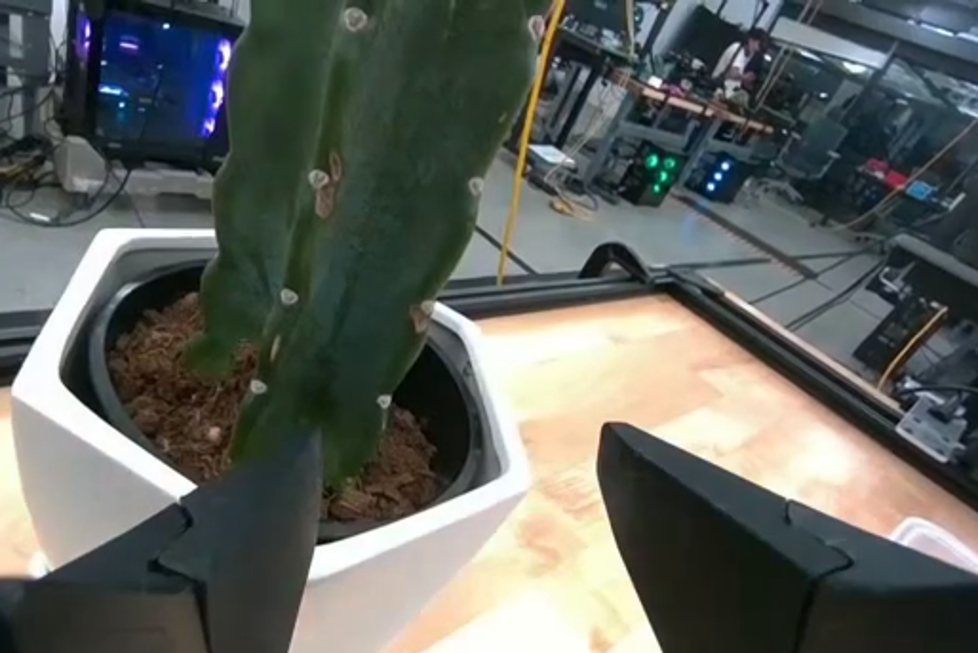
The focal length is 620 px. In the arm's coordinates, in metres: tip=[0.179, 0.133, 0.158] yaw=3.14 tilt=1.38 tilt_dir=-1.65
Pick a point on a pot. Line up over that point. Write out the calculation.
Pot: at (389, 594)
Spot straight below the gripper: below the picture
Offset right in the picture ~ 0.008 m
Offset up in the picture ~ 0.019 m
Picture right, in the arm's axes = (cos(yaw), sin(yaw)) = (cos(3.14), sin(3.14)) = (-1.000, 0.002)
Picture up, in the arm's axes = (-sin(yaw), cos(yaw)) = (-0.002, -1.000)
Move = offset right * picture right + offset up * picture up = 0.008 * (-1.000, 0.002) + 0.019 * (-0.002, -1.000) = (-0.008, -0.019) m
Target = tip + move = (0.179, 0.133) + (-0.008, -0.019) = (0.171, 0.114) m
Length of the move = sqrt((-0.008)**2 + (-0.019)**2) = 0.021 m
Lined up to begin with (within 0.02 m)? 0.021 >= 0.02, so no
